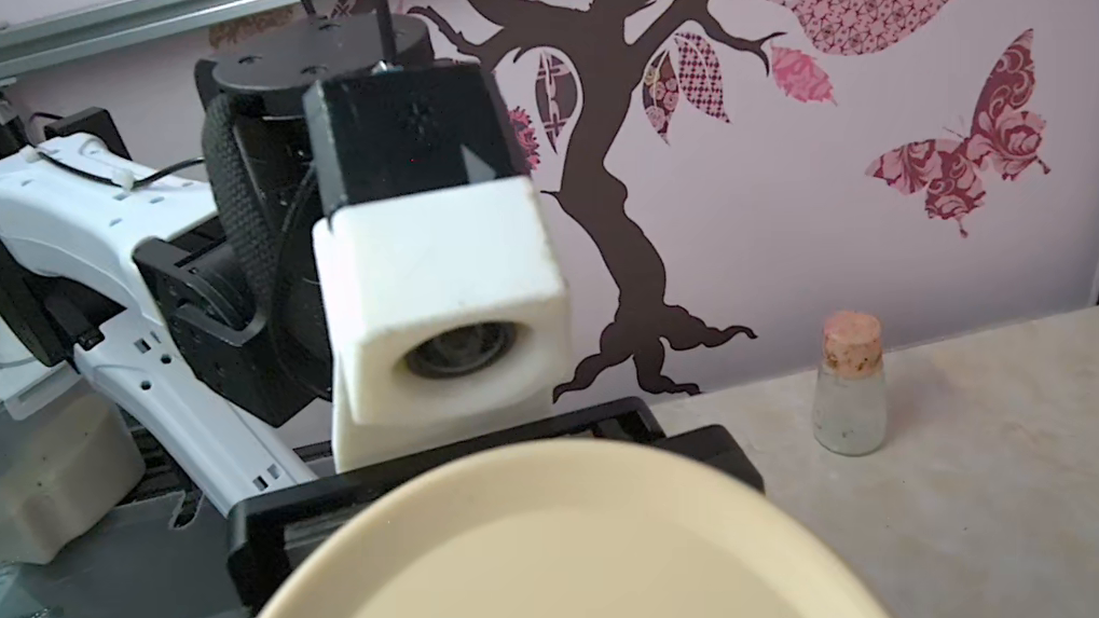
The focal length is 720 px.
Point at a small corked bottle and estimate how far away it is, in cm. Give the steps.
Position in the image: (851, 409)
Opposite edges: (850, 312), (850, 454)
Apparent span = 454 - 312 = 142 px
True span: about 12.2 cm
Depth = focal length * true span / apparent span = 720 * 12.2 / 142 = 61.9 cm
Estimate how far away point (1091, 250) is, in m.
0.774
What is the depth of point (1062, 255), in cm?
77.5
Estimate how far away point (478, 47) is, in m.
0.619
